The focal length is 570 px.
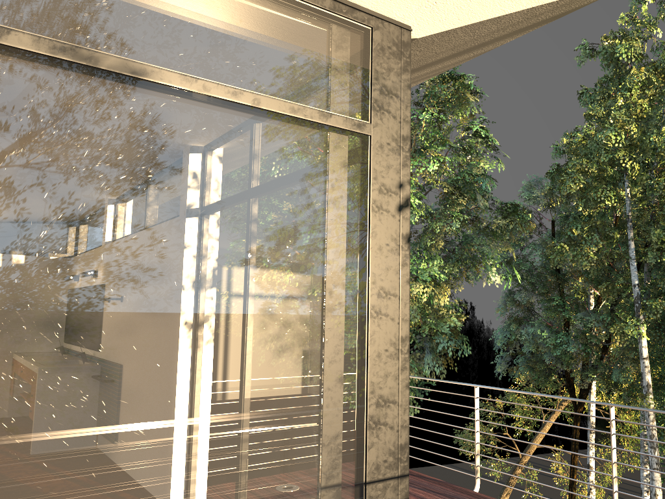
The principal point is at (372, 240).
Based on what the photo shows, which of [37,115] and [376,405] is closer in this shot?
[37,115]

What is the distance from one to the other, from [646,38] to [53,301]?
16.9 meters

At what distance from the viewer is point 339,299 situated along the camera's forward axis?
208 centimetres

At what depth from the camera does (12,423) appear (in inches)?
57.2

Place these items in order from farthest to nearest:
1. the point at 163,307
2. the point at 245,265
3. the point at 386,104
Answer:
1. the point at 386,104
2. the point at 245,265
3. the point at 163,307

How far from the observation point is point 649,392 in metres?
12.3

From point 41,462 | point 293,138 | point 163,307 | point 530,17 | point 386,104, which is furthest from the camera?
point 530,17

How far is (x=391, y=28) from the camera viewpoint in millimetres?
2356

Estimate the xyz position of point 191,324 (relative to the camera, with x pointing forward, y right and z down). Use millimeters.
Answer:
(1751, -554, 255)

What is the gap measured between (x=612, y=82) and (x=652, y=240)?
4128 mm

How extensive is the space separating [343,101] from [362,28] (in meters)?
0.33

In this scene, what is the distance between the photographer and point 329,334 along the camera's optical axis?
2045mm

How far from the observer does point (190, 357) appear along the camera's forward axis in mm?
1740

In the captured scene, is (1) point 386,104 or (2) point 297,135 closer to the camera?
(2) point 297,135

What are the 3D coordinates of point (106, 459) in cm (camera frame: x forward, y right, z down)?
(157, -73, 60)

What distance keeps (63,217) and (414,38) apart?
1.64 metres

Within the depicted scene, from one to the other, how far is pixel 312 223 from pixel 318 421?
0.69 metres

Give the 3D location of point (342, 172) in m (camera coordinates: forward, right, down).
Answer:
(2.15, -0.11, -0.26)

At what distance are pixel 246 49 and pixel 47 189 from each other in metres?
0.79

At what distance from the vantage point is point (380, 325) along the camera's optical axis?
218cm

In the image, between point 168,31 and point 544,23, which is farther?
point 544,23

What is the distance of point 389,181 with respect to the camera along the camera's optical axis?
2270 mm

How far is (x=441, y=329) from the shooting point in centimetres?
906
